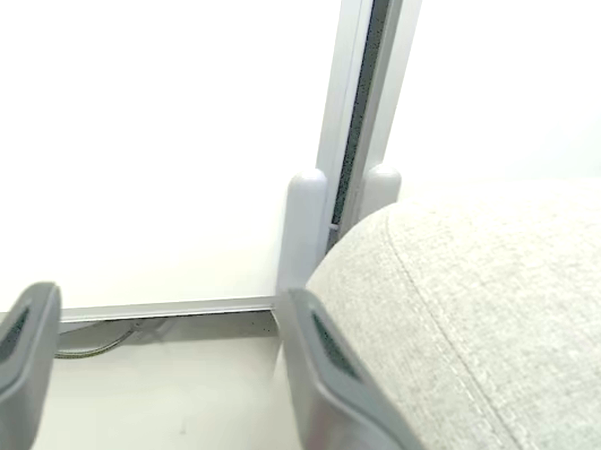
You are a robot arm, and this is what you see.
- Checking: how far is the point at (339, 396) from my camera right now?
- Looks like 8 centimeters.
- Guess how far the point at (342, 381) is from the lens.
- About 8 centimeters from the camera.
